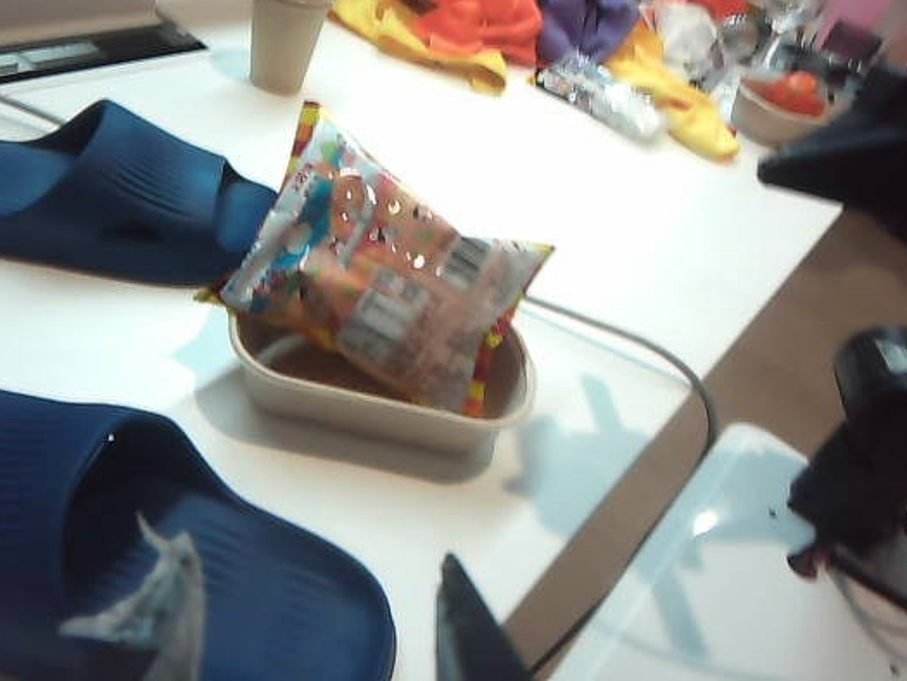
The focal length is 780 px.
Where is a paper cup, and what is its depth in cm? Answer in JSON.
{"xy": [287, 26], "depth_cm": 73.1}
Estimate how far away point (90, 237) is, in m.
0.50
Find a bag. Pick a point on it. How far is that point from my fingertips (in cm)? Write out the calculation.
Where the fingertips would meet: pixel (316, 582), depth ≈ 9.5 cm
Bag: pixel (389, 275), depth ≈ 44.8 cm
Forward = object depth - fingertip depth = 44.8 - 9.5 = 35.3 cm
Right of the fingertips ≈ 0.7 cm
Down from the fingertips ≈ -3.4 cm
Straight-line distance = sqrt(forward^2 + right^2 + down^2) = sqrt(35.3^2 + 0.7^2 + (-3.4)^2) = 35.5 cm
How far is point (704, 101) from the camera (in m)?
0.96
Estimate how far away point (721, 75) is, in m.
1.09
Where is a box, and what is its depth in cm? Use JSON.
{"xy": [379, 413], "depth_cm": 44.3}
